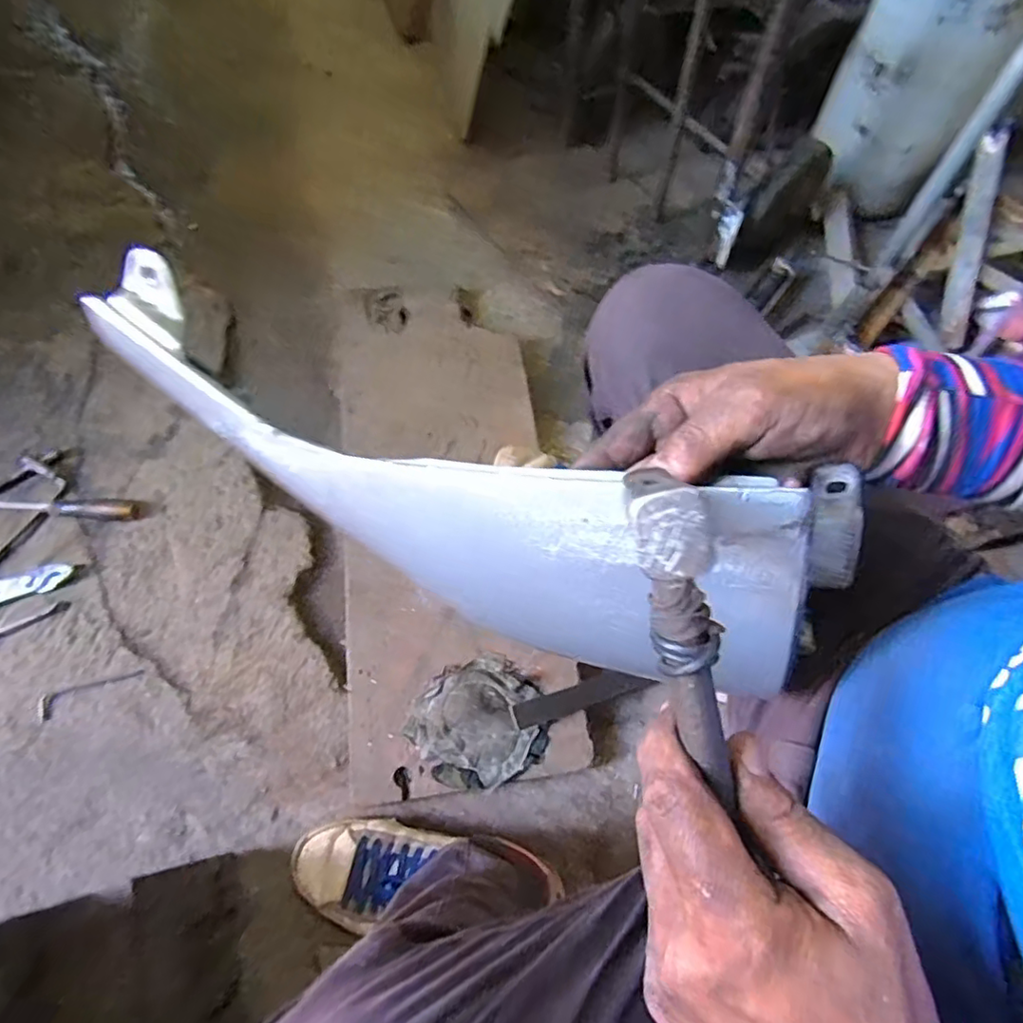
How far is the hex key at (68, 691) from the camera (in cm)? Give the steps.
Edge pixels: (36, 719), (145, 667)
Actual span ≈ 14.4 cm
Apparent span = √((145 - 36)² + (719 - 667)²) = 121 px
Focal length ≈ 600 px
Depth = focal length × actual span / apparent span = 600 × 14.4 / 121 = 71.4 cm
